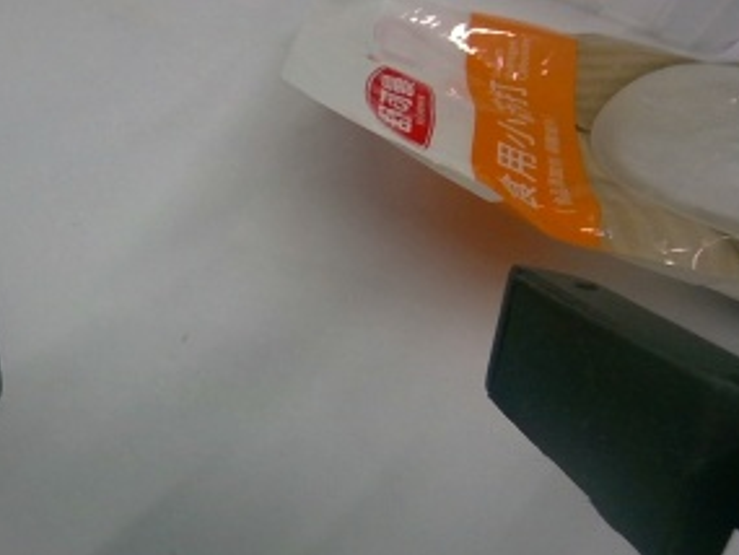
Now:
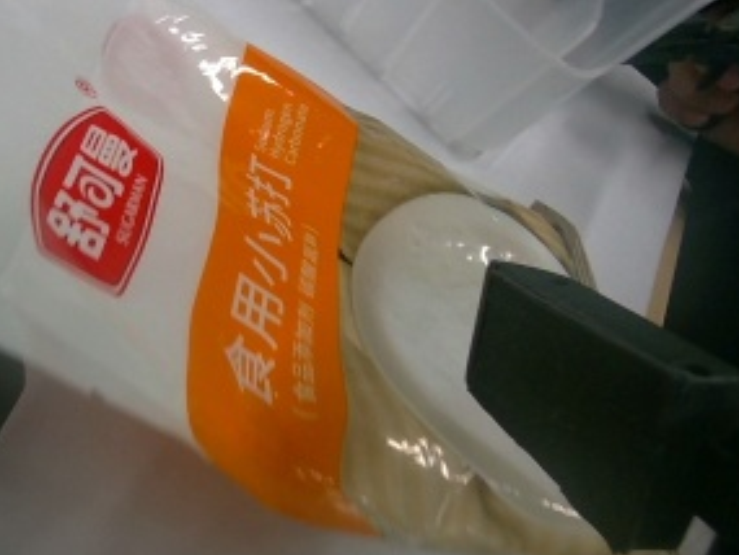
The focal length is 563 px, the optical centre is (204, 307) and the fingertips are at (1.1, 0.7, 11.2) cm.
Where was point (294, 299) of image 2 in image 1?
[543, 155]
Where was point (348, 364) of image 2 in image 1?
[596, 186]
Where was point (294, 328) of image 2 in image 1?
[547, 170]
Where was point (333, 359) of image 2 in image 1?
[582, 184]
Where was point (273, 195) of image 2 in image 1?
[513, 100]
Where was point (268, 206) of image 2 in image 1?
[510, 105]
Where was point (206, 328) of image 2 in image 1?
[482, 169]
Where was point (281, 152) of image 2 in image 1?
[513, 73]
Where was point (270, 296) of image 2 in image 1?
[524, 154]
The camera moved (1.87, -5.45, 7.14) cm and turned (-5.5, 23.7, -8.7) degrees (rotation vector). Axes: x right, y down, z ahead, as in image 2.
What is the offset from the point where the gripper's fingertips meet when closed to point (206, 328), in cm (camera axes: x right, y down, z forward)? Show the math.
Match in image 1: (482, 169)
Lens distortion: small
With the camera's turn undone = (482, 169) rotated by (5.5, -23.7, 8.7) degrees = (253, 152)
Shift in y = 152 - 328 = -176 px
Pixels from centre = 152 - 307 = -155 px
Depth = (focal length * move down - pixels from centre * move ahead) / shift = (563 * (-5.45) - (-155) * 7.14) / (-176) = (-3068.35 - (-1106.7)) / (-176) = -1961.65 / (-176) = 11.1 cm
Right of the camera = (x - centre x) * depth / focal length = (206 - 204) * 11.1 / 563 = 0.0 cm
Down from the camera = (y - centre y) * depth / focal length = (328 - 307) * 11.1 / 563 = 0.4 cm
From the fingertips = (right, down, depth) - fingertips = (0.0, 0.4, 11.1) - (1.1, 0.7, 11.2) = (-1.1, -0.3, -0.1) cm
Between the fingers? yes
